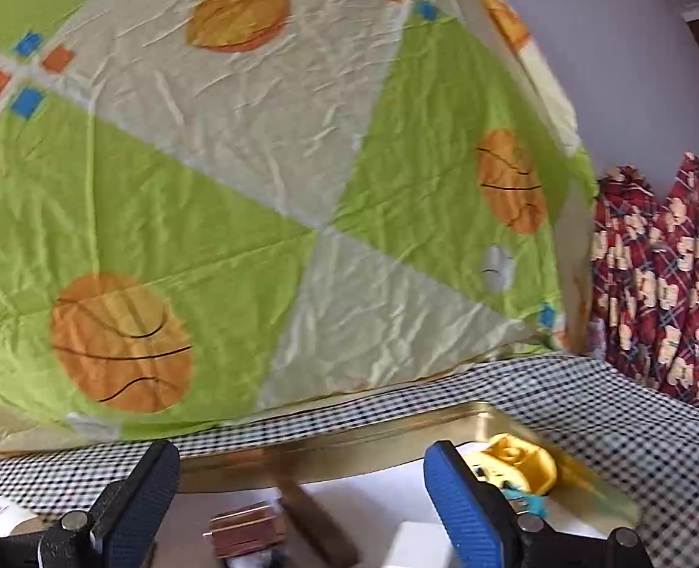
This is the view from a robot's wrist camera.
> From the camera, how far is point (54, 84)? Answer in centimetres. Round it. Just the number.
28
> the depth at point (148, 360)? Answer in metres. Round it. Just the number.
0.34
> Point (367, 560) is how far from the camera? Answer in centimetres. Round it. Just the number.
18
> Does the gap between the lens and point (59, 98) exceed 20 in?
No
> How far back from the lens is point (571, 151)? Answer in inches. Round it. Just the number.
23
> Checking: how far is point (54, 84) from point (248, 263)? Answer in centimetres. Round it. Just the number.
33
